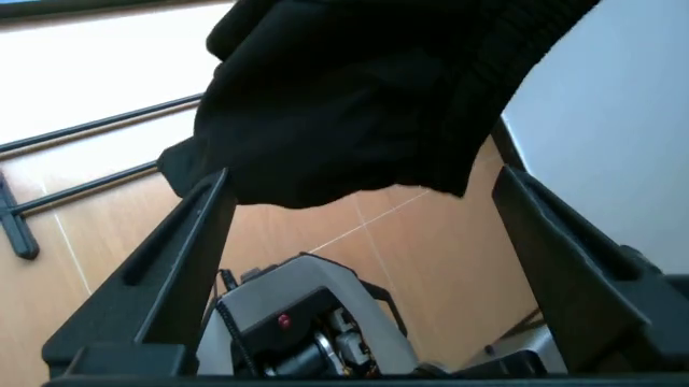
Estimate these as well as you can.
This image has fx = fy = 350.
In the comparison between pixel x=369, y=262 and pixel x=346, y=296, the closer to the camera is pixel x=346, y=296.
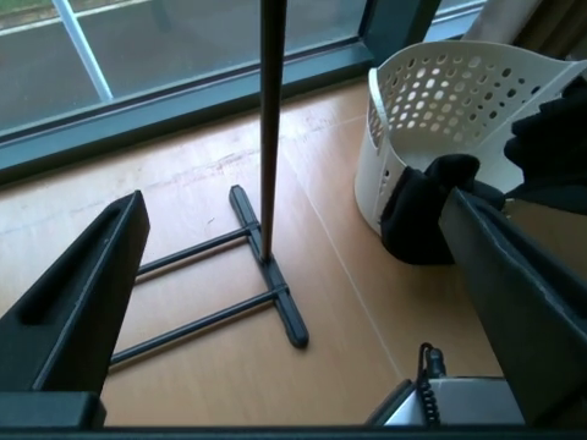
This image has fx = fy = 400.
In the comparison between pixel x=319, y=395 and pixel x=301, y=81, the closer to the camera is pixel x=319, y=395.
